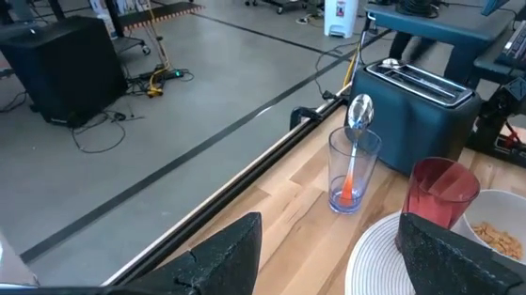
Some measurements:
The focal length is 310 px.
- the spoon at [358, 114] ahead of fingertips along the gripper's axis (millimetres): 428
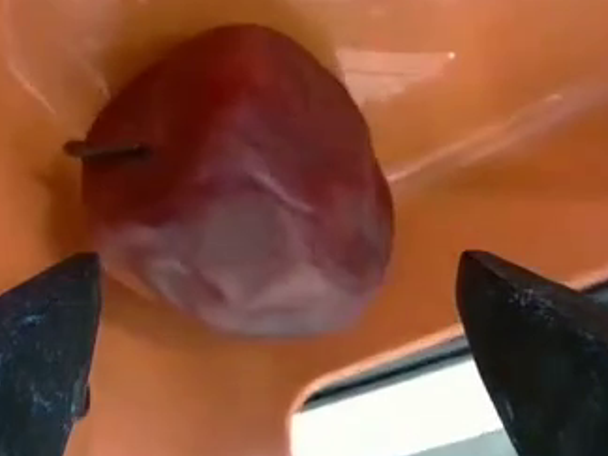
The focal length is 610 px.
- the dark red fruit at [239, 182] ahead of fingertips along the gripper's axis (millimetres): 16
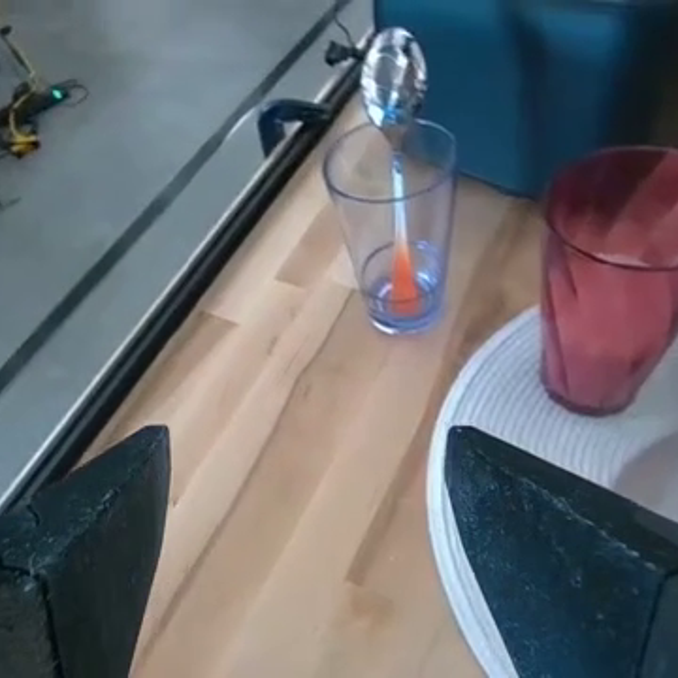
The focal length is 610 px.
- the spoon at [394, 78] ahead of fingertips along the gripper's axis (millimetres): 347
